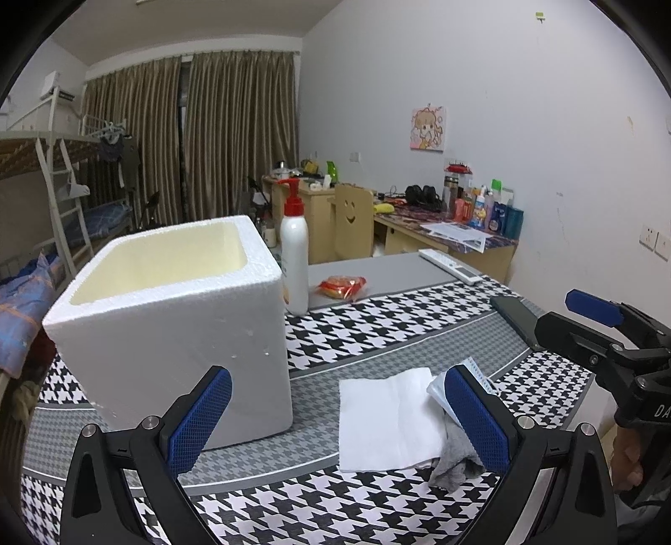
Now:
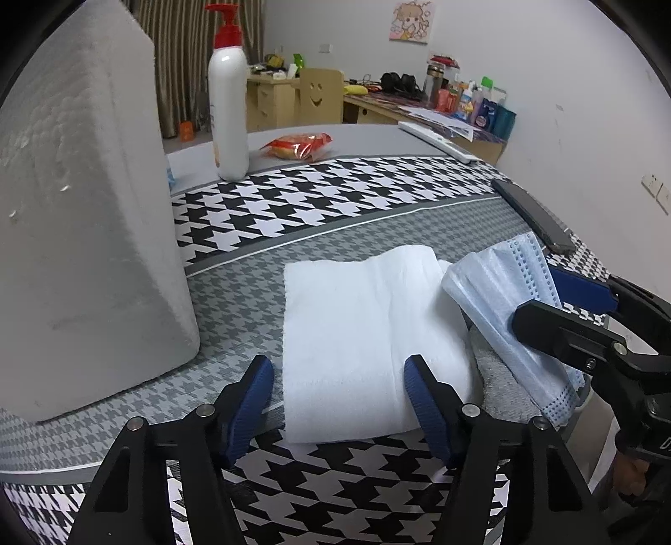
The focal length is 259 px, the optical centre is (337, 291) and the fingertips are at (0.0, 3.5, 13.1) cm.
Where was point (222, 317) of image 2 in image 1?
[303, 408]
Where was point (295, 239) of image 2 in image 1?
[344, 364]
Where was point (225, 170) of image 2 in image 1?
[292, 308]
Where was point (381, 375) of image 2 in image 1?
[391, 441]
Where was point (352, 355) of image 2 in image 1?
[376, 431]
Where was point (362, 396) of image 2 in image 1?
[381, 451]
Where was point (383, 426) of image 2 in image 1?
[392, 466]
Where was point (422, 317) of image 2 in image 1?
[418, 409]
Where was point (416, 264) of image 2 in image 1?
[417, 380]
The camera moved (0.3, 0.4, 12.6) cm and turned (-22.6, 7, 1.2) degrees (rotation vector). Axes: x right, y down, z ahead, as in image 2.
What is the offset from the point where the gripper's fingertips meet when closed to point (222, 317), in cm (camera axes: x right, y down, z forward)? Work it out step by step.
Match in image 1: (303, 408)
Lens distortion: too large to triangulate
Depth ≈ 14.1 cm
Right of the camera ≈ -6.7 cm
Down from the camera ≈ 1.5 cm
Offset = (right, down, depth) − fingertips = (-6.7, 1.5, 14.1) − (0.0, 3.5, 13.1) = (-6.7, -2.0, 1.0) cm
Would the fingertips close on that exact spot? no
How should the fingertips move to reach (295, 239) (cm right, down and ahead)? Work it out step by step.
Match in image 1: (344, 364)
Lens distortion: too large to triangulate
Depth ≈ 19.0 cm
Right of the camera = (x − centre x) × depth ÷ focal length = (295 − 337) × 19.0 ÷ 259 = -3.1 cm
Down from the camera = (y − centre y) × depth ÷ focal length = (239 − 291) × 19.0 ÷ 259 = -3.8 cm
Offset = (right, down, depth) − fingertips = (-3.1, -3.8, 19.0) − (0.0, 3.5, 13.1) = (-3.1, -7.3, 5.9) cm
Would the fingertips close on that exact spot? no
